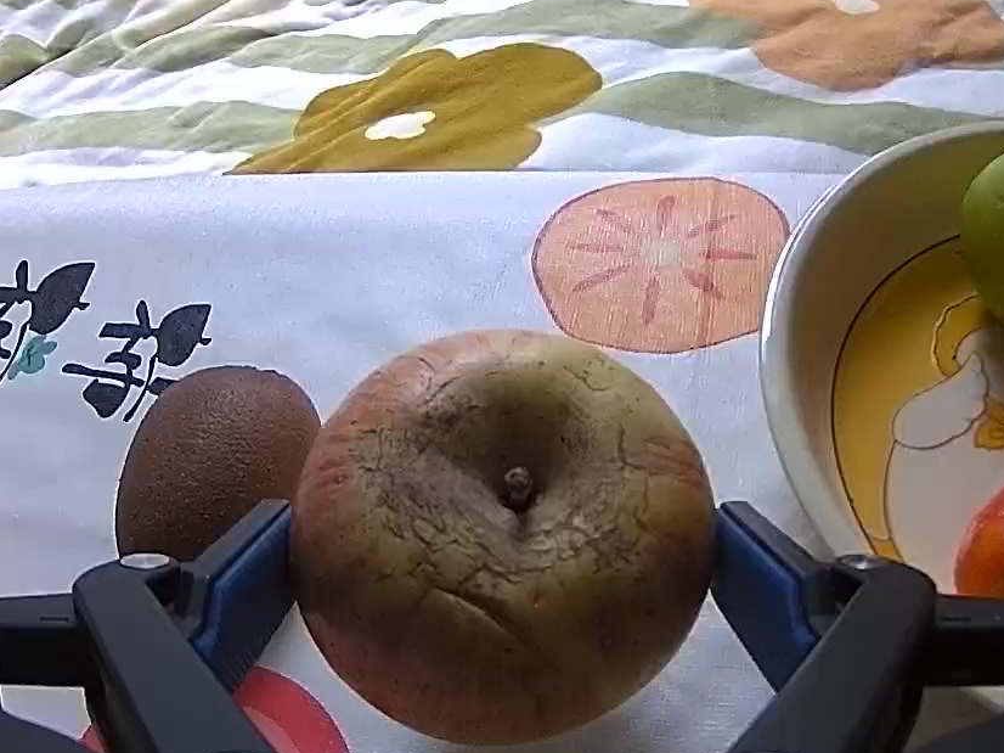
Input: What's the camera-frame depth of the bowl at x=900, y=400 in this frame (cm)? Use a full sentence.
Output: The z-distance from the camera to the bowl at x=900, y=400 is 21.2 cm.
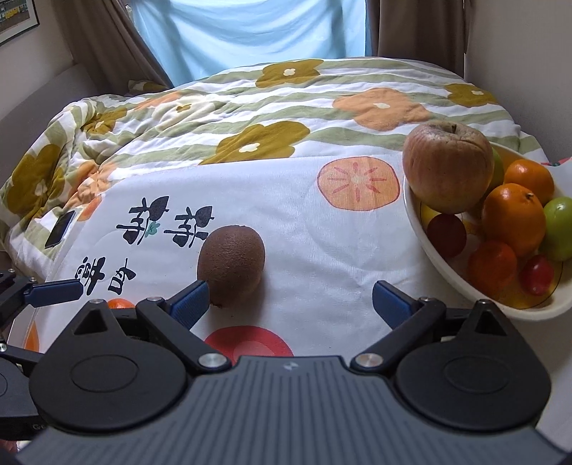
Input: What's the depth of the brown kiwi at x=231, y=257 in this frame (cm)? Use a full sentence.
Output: The z-distance from the camera to the brown kiwi at x=231, y=257 is 17.5 cm.
